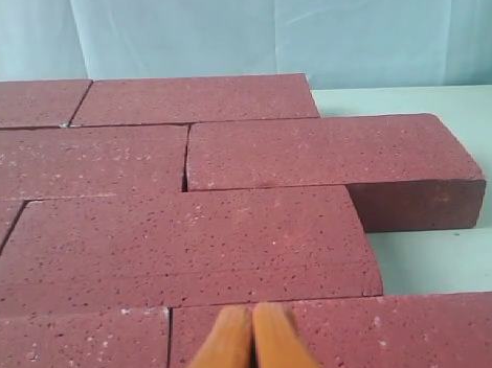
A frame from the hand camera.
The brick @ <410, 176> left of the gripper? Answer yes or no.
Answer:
no
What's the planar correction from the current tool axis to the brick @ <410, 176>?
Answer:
12.3 cm to the right and 4.7 cm down
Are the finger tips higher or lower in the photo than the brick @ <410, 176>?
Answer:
lower
